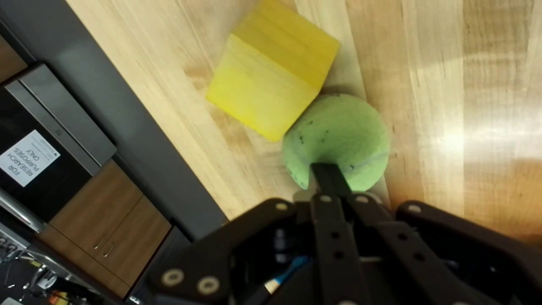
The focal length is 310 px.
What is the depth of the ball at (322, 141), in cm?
17.4
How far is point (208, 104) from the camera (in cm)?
26.1
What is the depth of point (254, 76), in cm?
15.6
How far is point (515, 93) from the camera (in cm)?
16.9
